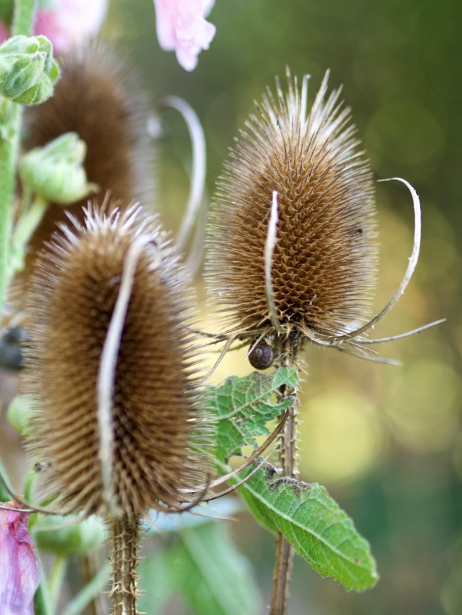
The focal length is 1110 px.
From the green flower bud located at (57,170) to pixel (248,154) it is 47 millimetres.
For the green flower bud located at (57,170) versus pixel (63,318), the deeper object is the green flower bud located at (57,170).
Between pixel (350,295) and pixel (5,447), the greater distance from the camera belongs to pixel (5,447).
From where the picture was taken, pixel (248,154) is about 207 millimetres away.
The distance from pixel (350,295) to pixel (63,318) is 57 millimetres.
